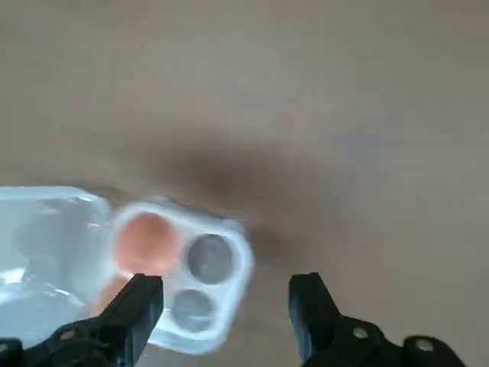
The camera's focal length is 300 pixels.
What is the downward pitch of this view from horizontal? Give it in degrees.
79
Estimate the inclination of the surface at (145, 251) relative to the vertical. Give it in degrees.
49
